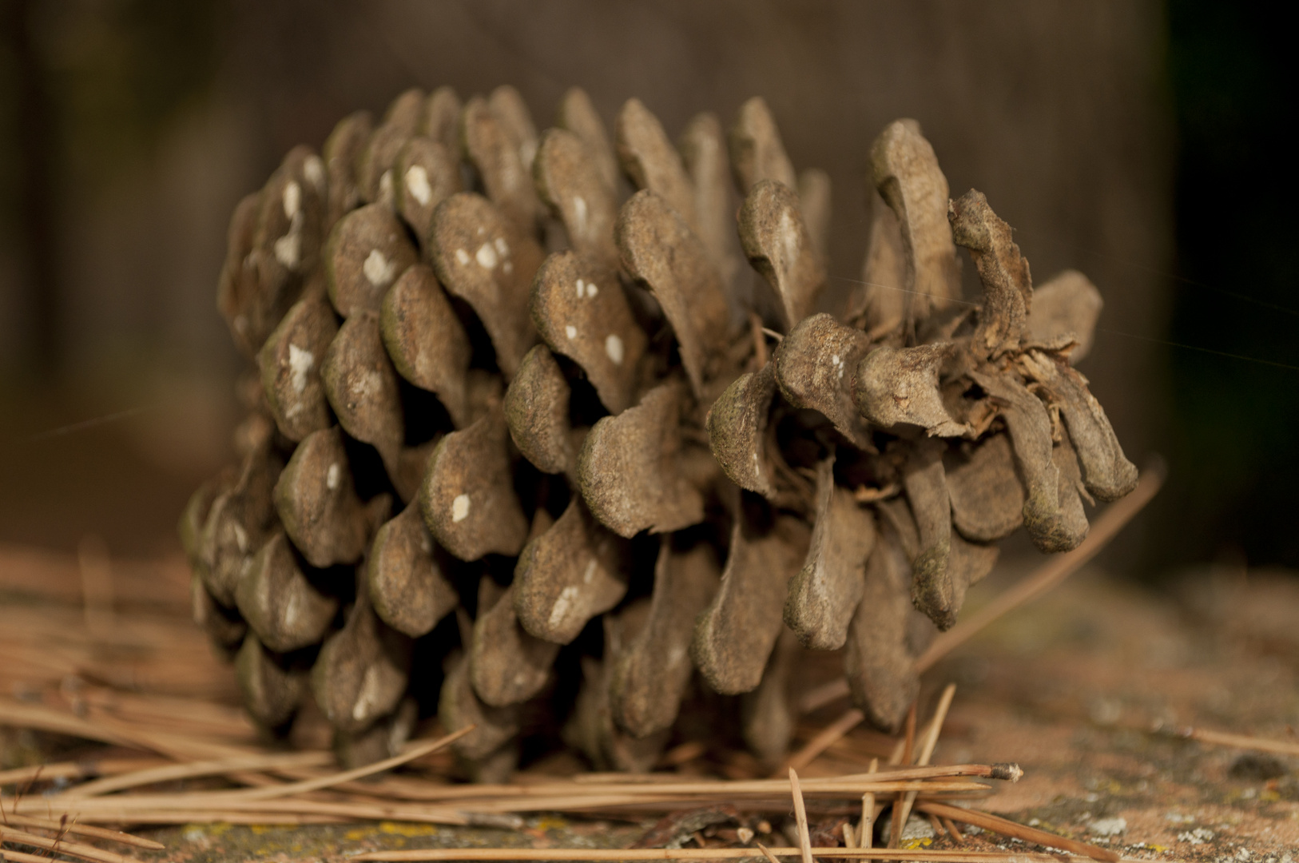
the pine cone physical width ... 0.067 metres.
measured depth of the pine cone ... 0.123 metres.
